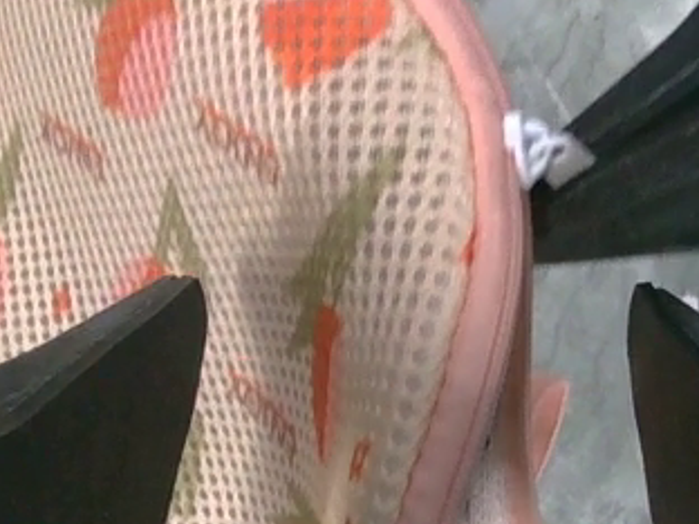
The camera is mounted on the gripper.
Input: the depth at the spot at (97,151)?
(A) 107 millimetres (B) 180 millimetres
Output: B
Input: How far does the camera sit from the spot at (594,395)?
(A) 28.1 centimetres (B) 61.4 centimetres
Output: A
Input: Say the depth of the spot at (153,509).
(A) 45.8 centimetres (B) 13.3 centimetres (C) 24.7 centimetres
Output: B
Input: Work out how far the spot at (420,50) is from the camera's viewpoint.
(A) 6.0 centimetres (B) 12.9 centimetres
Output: B
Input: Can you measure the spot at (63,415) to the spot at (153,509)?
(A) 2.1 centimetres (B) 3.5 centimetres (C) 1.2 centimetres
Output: B
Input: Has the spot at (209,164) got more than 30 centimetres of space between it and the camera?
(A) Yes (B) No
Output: B
